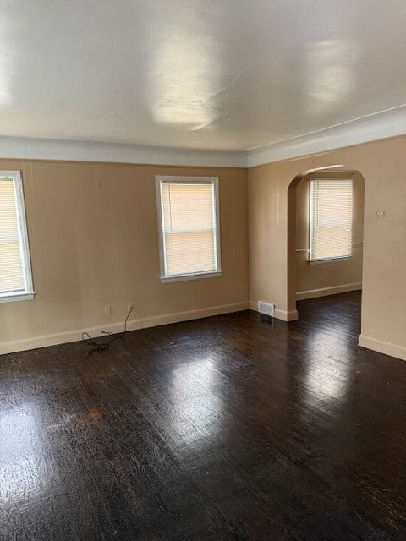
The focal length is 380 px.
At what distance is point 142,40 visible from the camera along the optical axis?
200 centimetres

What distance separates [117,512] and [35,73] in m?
2.69

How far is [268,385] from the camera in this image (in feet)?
11.6

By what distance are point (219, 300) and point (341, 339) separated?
2008 mm

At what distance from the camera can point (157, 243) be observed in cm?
538

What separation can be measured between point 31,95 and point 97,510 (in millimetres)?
2848

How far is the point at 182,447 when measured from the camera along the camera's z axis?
8.57 feet

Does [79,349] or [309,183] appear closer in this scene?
[79,349]

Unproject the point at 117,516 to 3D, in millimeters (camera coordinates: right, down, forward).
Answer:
(-460, 1335, 2033)

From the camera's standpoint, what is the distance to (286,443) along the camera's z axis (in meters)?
2.63

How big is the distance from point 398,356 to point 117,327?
3.50 m

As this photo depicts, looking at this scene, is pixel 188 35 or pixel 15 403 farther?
pixel 15 403

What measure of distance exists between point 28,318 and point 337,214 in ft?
17.8

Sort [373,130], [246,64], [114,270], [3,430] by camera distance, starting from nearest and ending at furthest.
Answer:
[246,64] < [3,430] < [373,130] < [114,270]

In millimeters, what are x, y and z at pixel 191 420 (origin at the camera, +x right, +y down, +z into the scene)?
(-90, 1185, 2963)

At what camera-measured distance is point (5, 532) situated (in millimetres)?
1947

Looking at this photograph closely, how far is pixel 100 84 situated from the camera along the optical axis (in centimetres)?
265

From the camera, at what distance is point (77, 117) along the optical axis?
3488 mm

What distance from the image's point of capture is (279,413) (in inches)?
119

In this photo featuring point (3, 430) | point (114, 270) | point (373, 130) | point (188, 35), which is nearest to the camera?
point (188, 35)

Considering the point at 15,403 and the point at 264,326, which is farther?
the point at 264,326

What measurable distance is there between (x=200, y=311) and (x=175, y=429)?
3096 millimetres

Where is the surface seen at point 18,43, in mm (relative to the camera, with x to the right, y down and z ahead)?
(-981, -1205, 1993)
